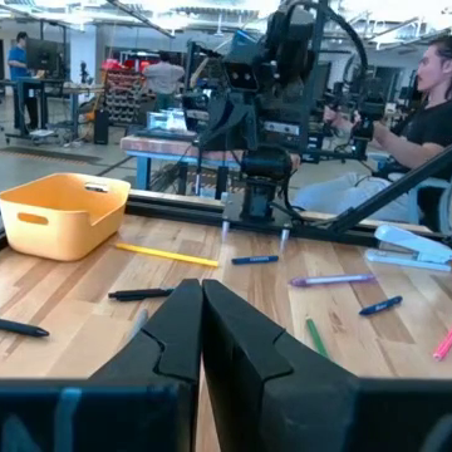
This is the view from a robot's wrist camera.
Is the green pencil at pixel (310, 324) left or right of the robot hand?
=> right
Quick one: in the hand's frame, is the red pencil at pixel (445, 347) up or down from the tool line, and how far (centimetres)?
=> down by 21.3 cm
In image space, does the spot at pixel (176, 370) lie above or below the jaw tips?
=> below
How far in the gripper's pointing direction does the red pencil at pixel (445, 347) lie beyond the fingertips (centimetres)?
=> 27.1 cm
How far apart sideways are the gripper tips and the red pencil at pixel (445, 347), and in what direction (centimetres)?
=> right by 28.7 cm
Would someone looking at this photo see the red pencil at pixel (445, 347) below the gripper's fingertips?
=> yes
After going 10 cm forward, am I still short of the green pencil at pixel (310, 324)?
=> yes
